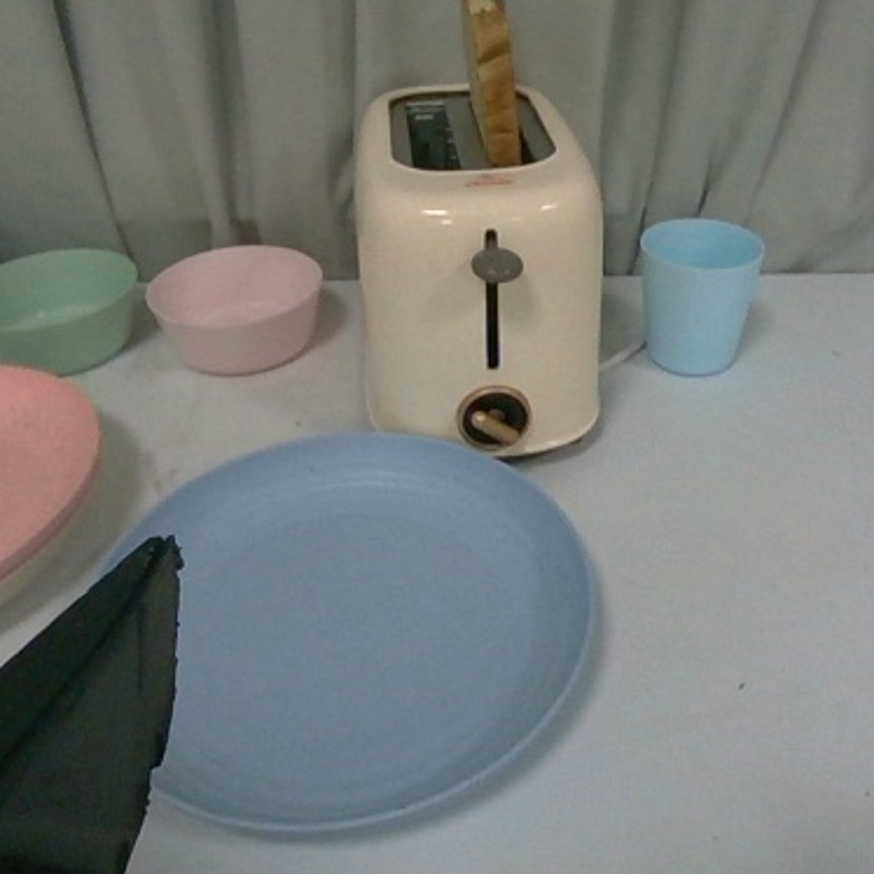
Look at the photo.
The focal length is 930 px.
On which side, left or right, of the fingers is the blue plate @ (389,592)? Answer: left
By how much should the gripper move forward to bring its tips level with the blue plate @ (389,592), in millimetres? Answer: 244 millimetres
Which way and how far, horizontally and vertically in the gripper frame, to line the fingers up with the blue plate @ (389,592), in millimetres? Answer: left: 36 millimetres and down: 256 millimetres
